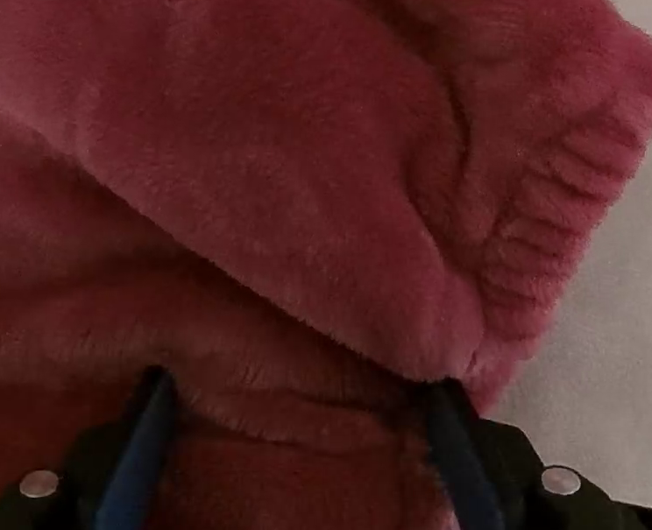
the spot at pixel (174, 333) camera range (centimeters): 12
the spot at pixel (174, 333) → the spot at pixel (216, 404) length (centimeters): 2
estimated depth of the spot at pixel (216, 404) (centimeters): 12
the spot at pixel (184, 463) distance to camera (centimeters): 11
estimated 3D distance, the spot at pixel (184, 463) to the spot at pixel (237, 294) (centimeters): 4
the spot at pixel (390, 193) range from camera (centimeters): 11
the spot at pixel (410, 516) camera depth (centimeters): 11
point-to-point distance the spot at pixel (241, 378)–the spot at pixel (390, 193) (centimeters): 5
